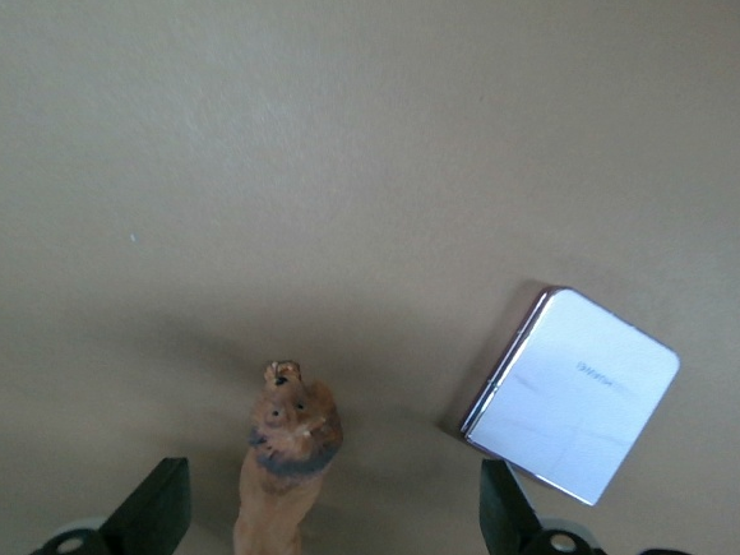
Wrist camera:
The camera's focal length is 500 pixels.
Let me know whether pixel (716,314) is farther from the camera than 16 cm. yes
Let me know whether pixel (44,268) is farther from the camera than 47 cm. no
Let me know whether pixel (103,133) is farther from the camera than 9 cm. yes
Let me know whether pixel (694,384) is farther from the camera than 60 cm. no
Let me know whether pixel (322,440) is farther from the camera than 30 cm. no
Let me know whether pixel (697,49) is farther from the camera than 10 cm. yes
